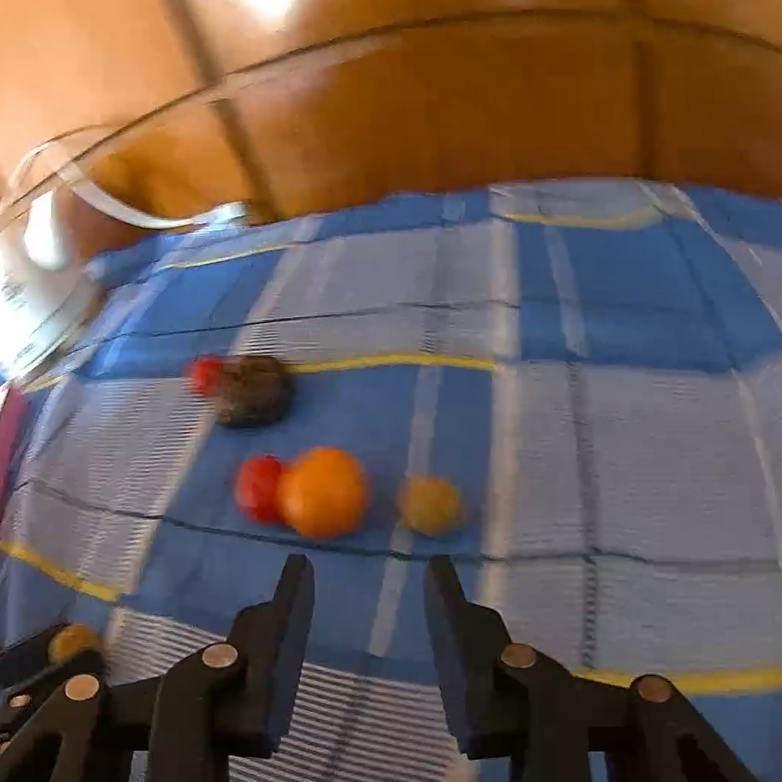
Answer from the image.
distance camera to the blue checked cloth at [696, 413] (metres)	0.181
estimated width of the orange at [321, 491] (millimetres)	38
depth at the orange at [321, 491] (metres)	0.184
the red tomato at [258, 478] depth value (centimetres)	20.4
